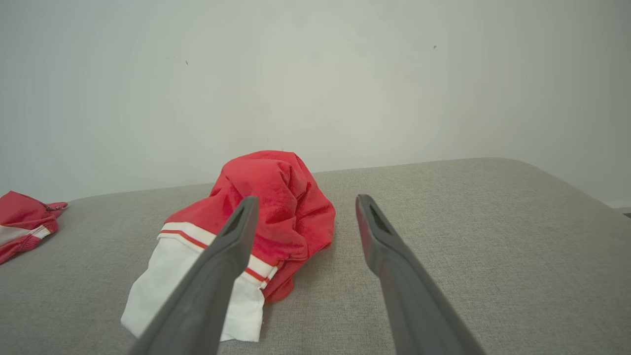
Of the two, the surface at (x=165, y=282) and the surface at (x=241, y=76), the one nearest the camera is the surface at (x=165, y=282).
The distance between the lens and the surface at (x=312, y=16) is 0.515 metres.
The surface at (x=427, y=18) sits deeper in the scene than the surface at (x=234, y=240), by 0.416 metres.
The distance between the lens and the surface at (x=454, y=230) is 0.274 metres.
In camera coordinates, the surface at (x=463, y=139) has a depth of 0.601 metres.
